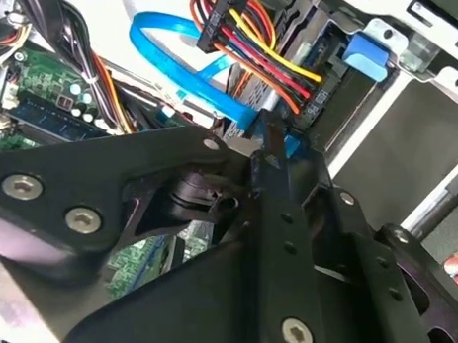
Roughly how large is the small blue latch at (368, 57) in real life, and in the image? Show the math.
Physical size ≈ 1.6 cm
Endpoints: (348, 45), (385, 67)
Size in the image = √((385 − 348)² + (67 − 45)²) = 43 px
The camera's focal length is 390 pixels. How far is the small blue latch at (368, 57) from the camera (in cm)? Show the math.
Depth = focal length × physical size ÷ size in the image = 390 × 1.6 ÷ 43 = 14.5 cm
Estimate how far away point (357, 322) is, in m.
0.080
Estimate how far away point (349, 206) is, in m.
0.120
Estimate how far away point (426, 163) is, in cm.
20.2
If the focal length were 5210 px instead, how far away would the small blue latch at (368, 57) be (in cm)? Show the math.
Depth = focal length × physical size ÷ size in the image = 5210 × 1.6 ÷ 43 = 193.9 cm
